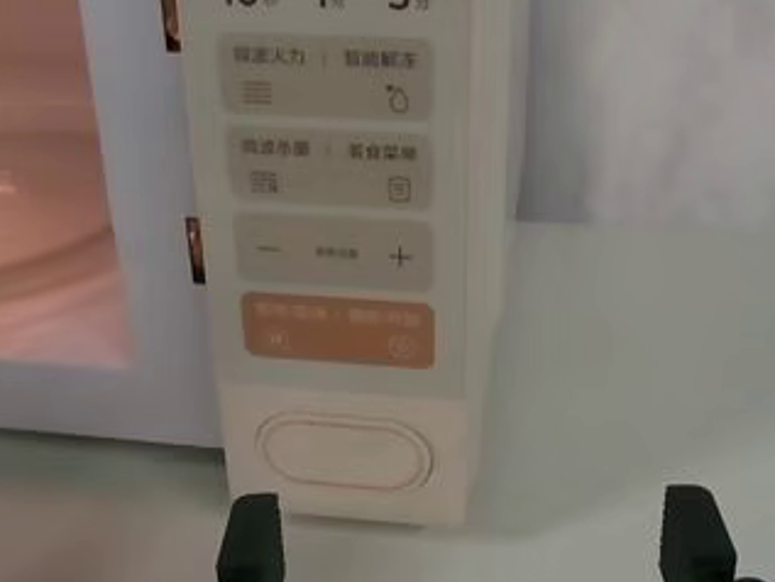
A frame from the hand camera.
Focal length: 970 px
Need the button @ <348, 456>'s length. (in cm)
Roughly 5.6 cm

